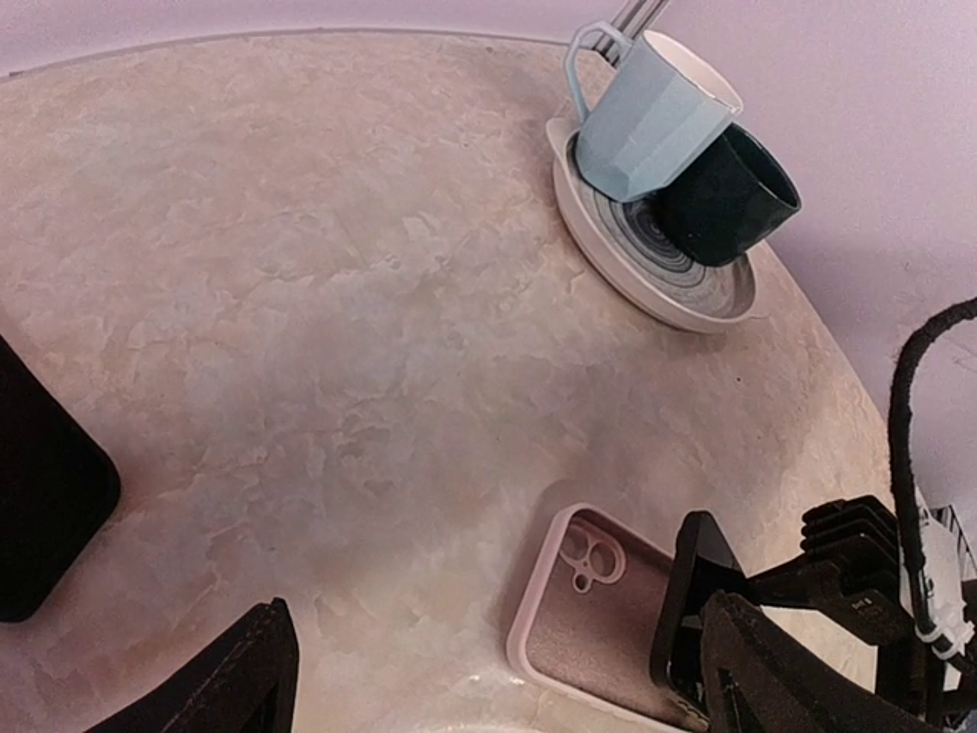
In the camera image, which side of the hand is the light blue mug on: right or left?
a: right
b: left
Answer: a
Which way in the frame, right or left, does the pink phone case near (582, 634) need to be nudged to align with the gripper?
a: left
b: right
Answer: a
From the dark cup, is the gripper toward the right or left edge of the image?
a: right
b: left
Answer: b
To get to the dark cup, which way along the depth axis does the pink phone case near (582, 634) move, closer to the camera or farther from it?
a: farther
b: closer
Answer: a
